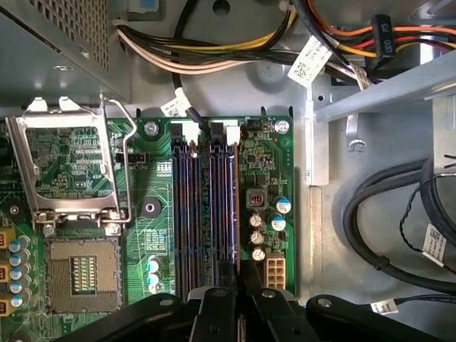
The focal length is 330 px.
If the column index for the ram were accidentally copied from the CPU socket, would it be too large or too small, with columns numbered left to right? too small
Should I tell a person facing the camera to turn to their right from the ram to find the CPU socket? yes
